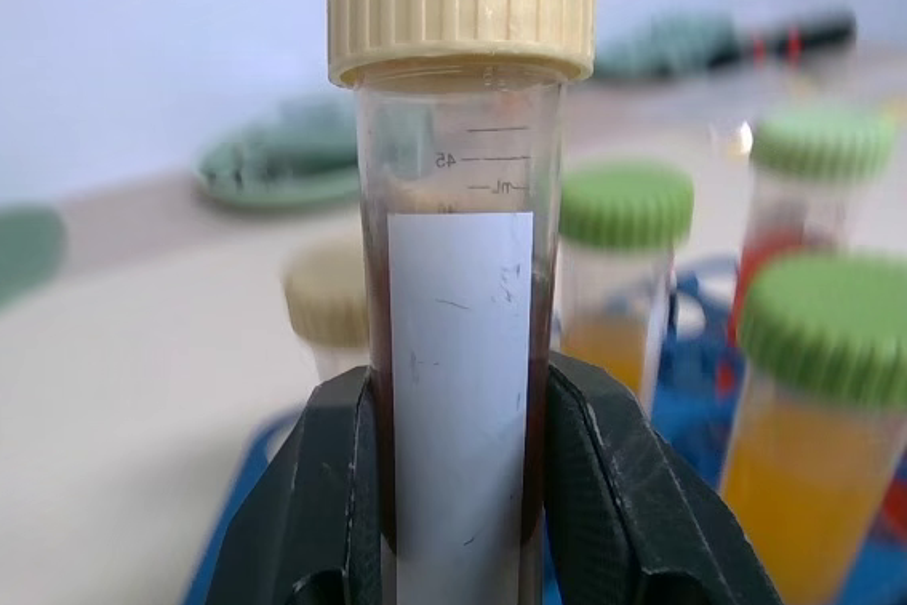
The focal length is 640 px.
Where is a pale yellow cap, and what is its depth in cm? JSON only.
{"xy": [507, 0], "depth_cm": 6.6}
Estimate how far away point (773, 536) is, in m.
0.129
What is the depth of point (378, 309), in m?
0.083
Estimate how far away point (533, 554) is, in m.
0.088
